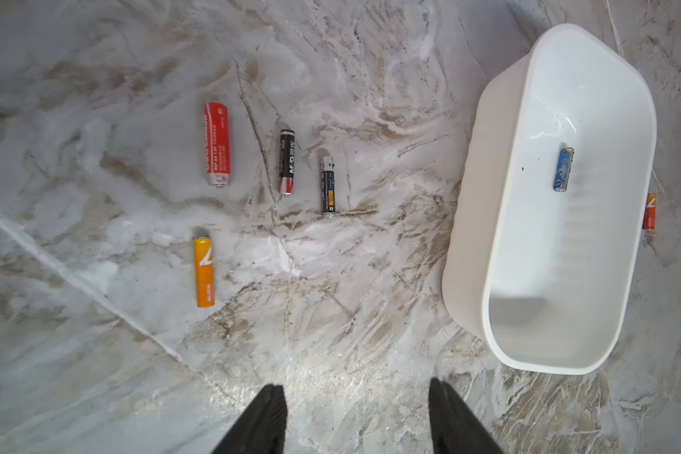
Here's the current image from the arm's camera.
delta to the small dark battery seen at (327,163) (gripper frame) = Left by 23 mm / up by 35 mm / forward by 149 mm
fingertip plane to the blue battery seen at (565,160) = 244 mm
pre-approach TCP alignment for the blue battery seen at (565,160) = Right by 220 mm / up by 15 mm
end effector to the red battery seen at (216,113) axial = 131 mm
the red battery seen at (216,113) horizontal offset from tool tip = Left by 89 mm
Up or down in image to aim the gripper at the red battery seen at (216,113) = Up
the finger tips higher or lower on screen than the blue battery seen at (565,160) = Lower
